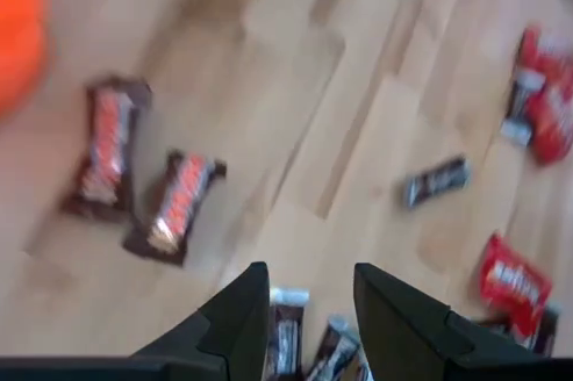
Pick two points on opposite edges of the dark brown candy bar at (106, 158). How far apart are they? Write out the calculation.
True size ≈ 9.2 cm
Opposite edges: (96, 217), (121, 79)
Size in the image = √((121 − 96)² + (217 − 79)²) = 140 px
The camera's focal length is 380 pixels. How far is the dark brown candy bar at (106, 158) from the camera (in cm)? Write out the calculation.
Depth = focal length × true size ÷ size in the image = 380 × 9.2 ÷ 140 = 25.0 cm
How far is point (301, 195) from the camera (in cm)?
29.5
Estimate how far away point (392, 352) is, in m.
0.079
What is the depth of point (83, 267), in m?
0.235
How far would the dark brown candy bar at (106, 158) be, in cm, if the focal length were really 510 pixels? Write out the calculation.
Depth = focal length × true size ÷ size in the image = 510 × 9.2 ÷ 140 = 33.5 cm
